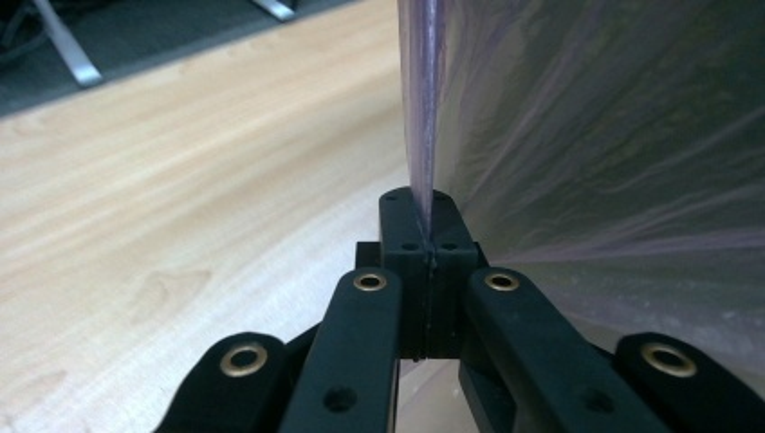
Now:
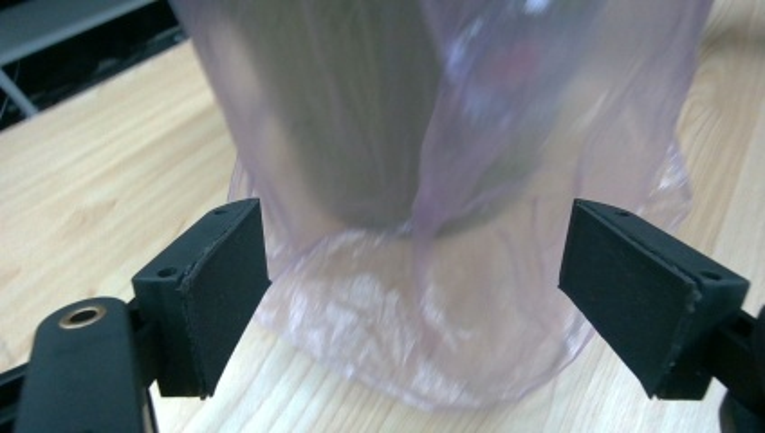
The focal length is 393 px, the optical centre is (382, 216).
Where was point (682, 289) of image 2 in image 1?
on the gripper
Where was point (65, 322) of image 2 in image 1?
on the gripper
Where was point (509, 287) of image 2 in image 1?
out of view
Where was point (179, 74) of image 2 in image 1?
[289, 71]
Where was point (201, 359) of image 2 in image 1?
on the gripper
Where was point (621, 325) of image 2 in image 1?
on the gripper
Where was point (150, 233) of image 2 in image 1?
hidden
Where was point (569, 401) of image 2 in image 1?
out of view
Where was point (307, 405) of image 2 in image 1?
out of view
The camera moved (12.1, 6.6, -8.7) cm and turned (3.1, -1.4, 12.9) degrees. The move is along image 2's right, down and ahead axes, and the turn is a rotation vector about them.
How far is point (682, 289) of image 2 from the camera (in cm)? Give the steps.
Match in image 1: it moves with the camera, so can't triangulate
Estimated depth ≈ 6.2 cm
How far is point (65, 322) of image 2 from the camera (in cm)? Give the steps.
Match in image 1: it moves with the camera, so can't triangulate
Estimated depth ≈ 6.1 cm
